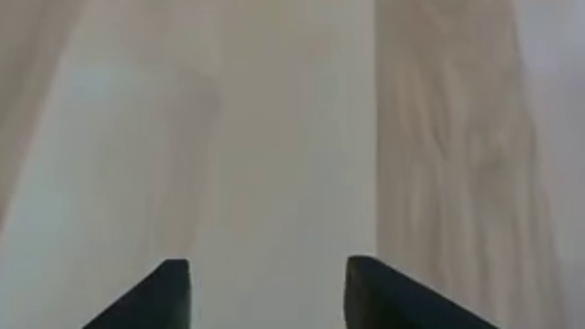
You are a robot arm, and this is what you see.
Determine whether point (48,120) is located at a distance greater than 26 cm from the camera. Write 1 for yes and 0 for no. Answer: 0
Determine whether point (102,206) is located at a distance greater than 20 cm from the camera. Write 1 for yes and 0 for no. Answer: 0
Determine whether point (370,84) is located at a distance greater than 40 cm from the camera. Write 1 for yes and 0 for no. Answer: 0
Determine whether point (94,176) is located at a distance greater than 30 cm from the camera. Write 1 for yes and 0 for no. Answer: 0
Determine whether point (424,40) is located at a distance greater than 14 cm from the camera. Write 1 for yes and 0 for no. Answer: 1
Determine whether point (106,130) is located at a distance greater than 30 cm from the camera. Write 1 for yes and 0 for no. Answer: 0
